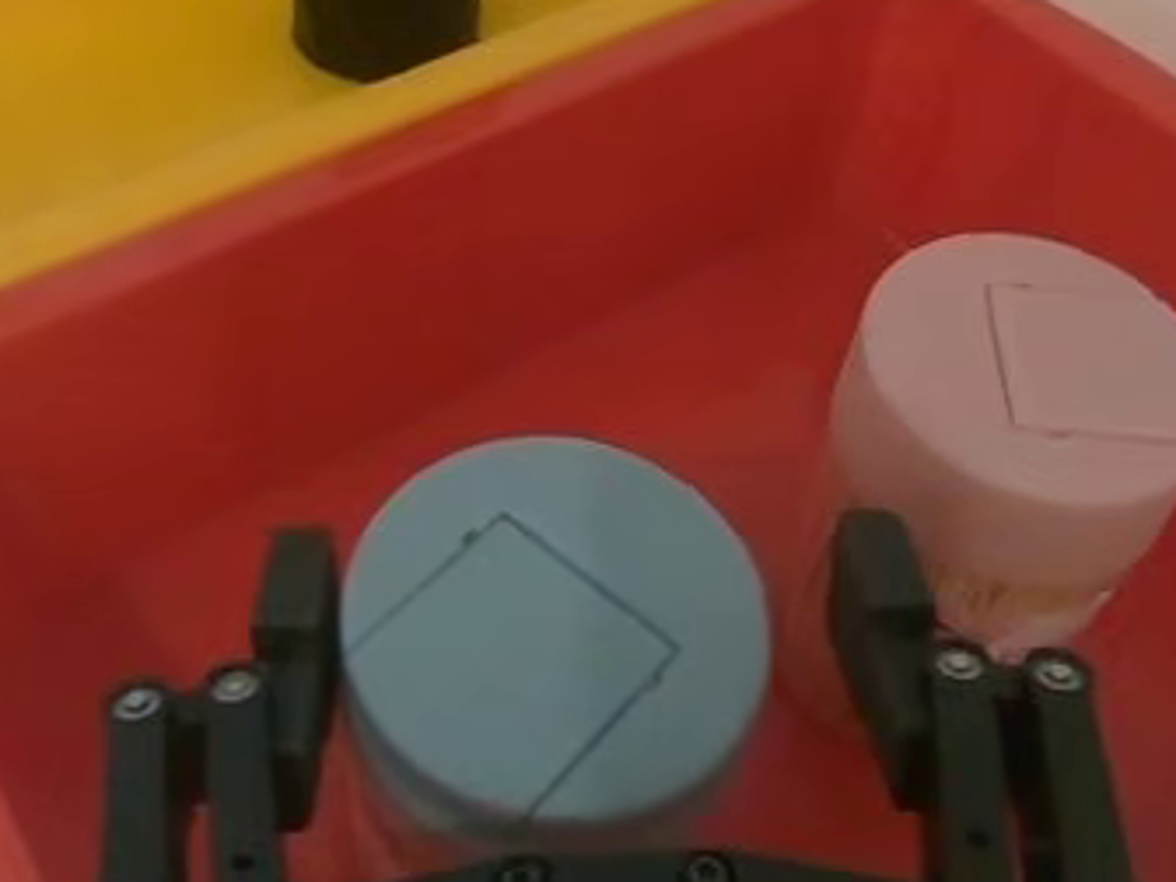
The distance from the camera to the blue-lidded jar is 6 inches.
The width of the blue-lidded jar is 2 inches.
